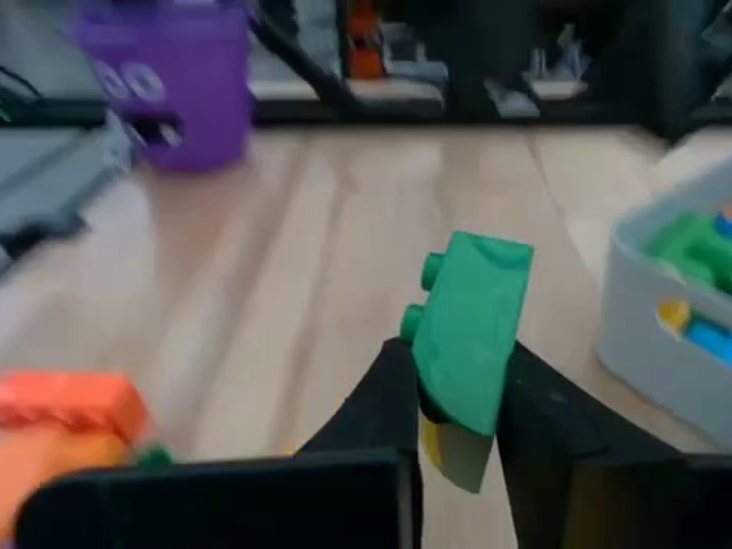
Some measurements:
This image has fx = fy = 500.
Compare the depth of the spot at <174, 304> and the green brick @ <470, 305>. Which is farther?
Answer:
The spot at <174, 304>, I'd say.
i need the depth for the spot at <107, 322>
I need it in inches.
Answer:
Close to 12.8 inches.
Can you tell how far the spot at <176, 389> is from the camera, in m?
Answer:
Depth: 0.276 metres.
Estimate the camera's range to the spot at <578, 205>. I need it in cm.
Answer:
Roughly 41.1 centimetres from the viewpoint.
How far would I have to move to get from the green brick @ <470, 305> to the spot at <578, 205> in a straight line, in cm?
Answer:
Estimated: 36.1 centimetres.
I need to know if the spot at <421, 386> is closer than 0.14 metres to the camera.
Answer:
Yes
